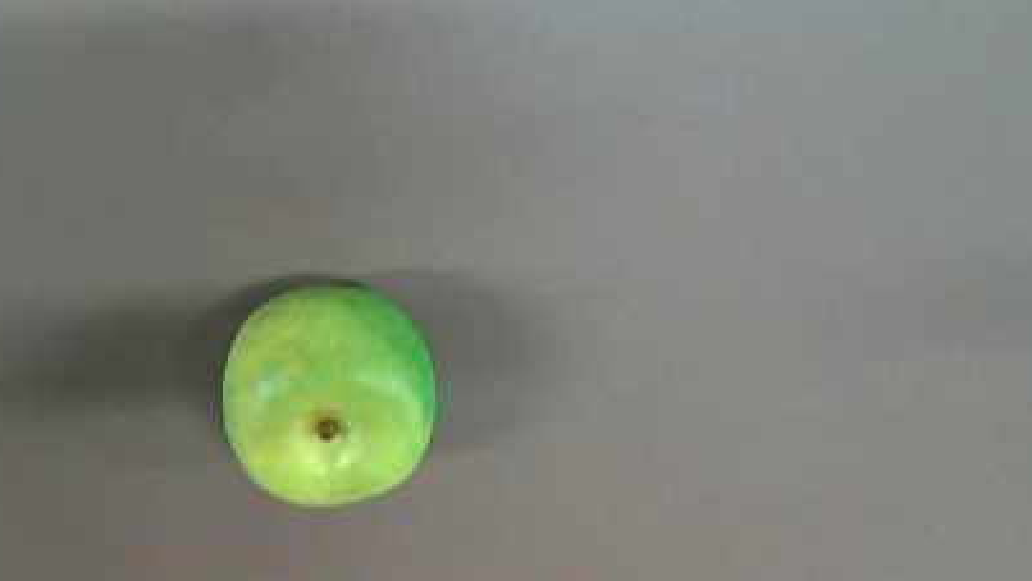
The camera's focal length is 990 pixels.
Operator: What's the grasp width for the round green apple at <331, 392>? Measure in inches. Roughly is fine. Tell me briefly.
Robot: The round green apple at <331, 392>: about 3 inches.
Operator: I'd like the distance from the camera to the round green apple at <331, 392>. Measure in inches. Roughly is fine. Tell me briefly.
Robot: Depth: 14 inches.
